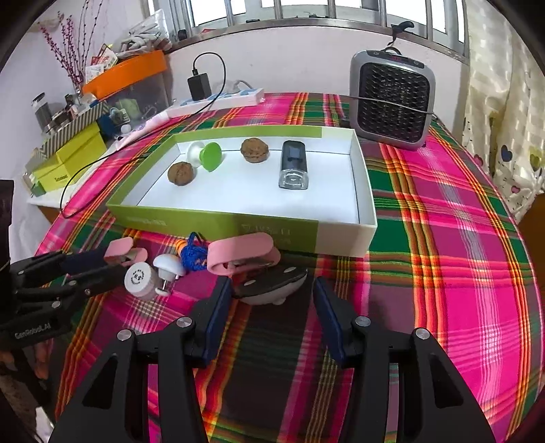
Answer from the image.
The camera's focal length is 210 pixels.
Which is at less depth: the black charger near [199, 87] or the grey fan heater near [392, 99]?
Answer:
the grey fan heater
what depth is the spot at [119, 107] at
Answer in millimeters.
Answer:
411 mm
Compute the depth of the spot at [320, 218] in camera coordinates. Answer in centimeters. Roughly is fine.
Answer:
17 cm
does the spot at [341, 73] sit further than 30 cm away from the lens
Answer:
yes
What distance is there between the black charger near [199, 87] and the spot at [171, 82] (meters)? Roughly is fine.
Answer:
0.26 m
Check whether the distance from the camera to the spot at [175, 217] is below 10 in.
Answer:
yes
